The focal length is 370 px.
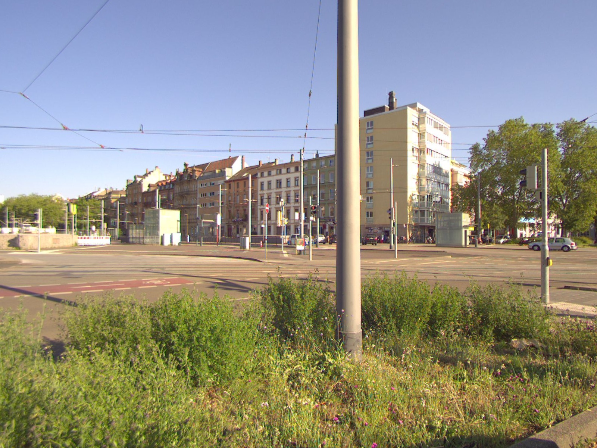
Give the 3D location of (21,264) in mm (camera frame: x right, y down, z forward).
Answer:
(-12439, 1773, 16619)

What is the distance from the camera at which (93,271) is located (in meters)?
14.1

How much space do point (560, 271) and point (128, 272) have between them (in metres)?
16.9

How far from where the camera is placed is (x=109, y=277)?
12004 mm

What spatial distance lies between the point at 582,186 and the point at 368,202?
107ft

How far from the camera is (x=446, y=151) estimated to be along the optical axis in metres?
77.9

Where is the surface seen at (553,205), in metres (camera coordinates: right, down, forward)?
(40.72, -2.88, 58.41)

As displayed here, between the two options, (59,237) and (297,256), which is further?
(59,237)

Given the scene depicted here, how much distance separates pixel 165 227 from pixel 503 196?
6209 centimetres

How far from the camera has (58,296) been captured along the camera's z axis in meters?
8.52

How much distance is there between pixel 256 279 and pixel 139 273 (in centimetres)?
462

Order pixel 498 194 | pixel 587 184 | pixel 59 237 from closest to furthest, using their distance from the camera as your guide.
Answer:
pixel 59 237 < pixel 587 184 < pixel 498 194

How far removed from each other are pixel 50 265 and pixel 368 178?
5822cm

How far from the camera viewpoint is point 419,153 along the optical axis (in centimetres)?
6656

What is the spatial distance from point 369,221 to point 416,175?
11.6 metres

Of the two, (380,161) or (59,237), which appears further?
(380,161)

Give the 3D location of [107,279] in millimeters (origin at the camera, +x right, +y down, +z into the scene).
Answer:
(-6050, 1671, 11657)

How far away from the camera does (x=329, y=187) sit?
7693cm

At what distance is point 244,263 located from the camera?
17634mm

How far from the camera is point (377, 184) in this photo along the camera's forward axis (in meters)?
66.9

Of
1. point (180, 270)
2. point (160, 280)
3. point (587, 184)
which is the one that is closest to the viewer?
point (160, 280)

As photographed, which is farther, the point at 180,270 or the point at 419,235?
the point at 419,235

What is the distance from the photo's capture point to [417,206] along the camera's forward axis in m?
66.5
